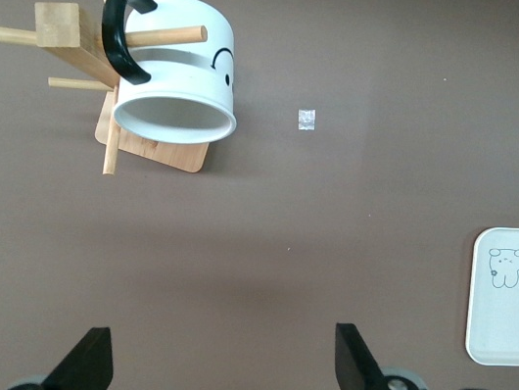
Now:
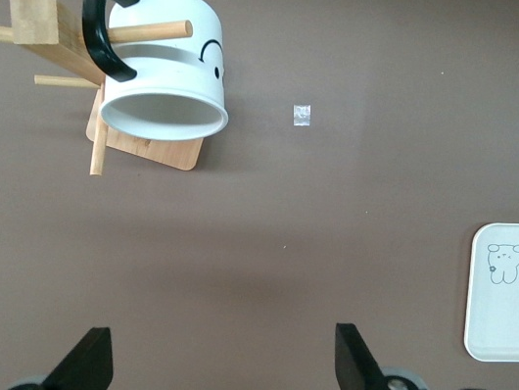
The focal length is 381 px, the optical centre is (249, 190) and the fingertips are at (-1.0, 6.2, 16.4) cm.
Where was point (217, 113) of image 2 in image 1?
[226, 118]
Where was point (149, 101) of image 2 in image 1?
[160, 104]
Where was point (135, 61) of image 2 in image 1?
[150, 64]
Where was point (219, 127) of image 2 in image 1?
[227, 132]
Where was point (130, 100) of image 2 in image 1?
[142, 103]
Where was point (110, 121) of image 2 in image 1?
[122, 123]
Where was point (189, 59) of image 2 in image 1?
[202, 63]
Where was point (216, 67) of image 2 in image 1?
[227, 74]
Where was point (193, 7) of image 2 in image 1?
[207, 15]
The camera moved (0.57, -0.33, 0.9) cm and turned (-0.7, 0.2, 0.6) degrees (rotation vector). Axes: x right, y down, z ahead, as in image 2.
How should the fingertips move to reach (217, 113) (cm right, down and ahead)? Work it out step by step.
Same point in image 1: (226, 118)
Lens distortion: small
Without the rotation = (226, 118) rotated by (0.7, -0.2, -0.6) degrees = (224, 113)
Disparity in x = 224 - 217 = 7 px, too small to triangulate
Depth by eye ≈ 30.6 cm
Right of the camera = (x - centre x) · depth / focal length = (217 - 249) · 30.6 / 381 = -2.6 cm
Down from the camera = (y - centre y) · depth / focal length = (113 - 190) · 30.6 / 381 = -6.2 cm
Offset = (right, down, depth) - fingertips = (-2.6, -6.2, 30.6) - (-1.0, 6.2, 16.4) = (-1.6, -12.4, 14.2) cm
Between the fingers? no
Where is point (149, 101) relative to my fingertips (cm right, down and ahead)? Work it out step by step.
Same point in image 1: (160, 104)
Lens distortion: small
Without the rotation = (160, 104) rotated by (0.7, -0.2, -0.6) degrees = (157, 100)
Disparity in x = 157 - 149 = 8 px, too small to triangulate
Depth by eye ≈ 32.1 cm
Right of the camera = (x - centre x) · depth / focal length = (149 - 249) · 32.1 / 381 = -8.4 cm
Down from the camera = (y - centre y) · depth / focal length = (101 - 190) · 32.1 / 381 = -7.5 cm
Offset = (right, down, depth) - fingertips = (-8.4, -7.5, 32.1) - (-1.0, 6.2, 16.4) = (-7.4, -13.7, 15.7) cm
Between the fingers? no
